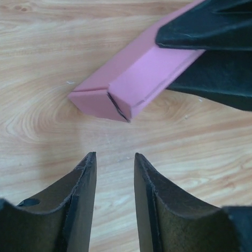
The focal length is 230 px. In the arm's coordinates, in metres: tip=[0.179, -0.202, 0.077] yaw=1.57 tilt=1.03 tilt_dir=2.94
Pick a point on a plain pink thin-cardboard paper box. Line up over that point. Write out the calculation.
Plain pink thin-cardboard paper box: pixel (137, 85)
Going straight down, the gripper lands at: (91, 156)
Offset right in the image ≈ 0.009 m
Offset up in the image ≈ 0.043 m
Image right, in the arm's axes = (cos(yaw), sin(yaw)) = (cos(1.57), sin(1.57)) = (0.001, 1.000)
Image up, in the arm's axes = (-sin(yaw), cos(yaw)) = (-1.000, 0.001)
Move = offset right × image right + offset up × image up = 0.009 × (0.001, 1.000) + 0.043 × (-1.000, 0.001) = (-0.043, 0.009) m
Target = tip + move = (0.179, -0.202) + (-0.043, 0.009) = (0.136, -0.193) m
Distance to move = √((-0.043)² + 0.009²) = 0.044 m
Lined up before moving (within 0.02 m)? 0.044 ≥ 0.02, so no
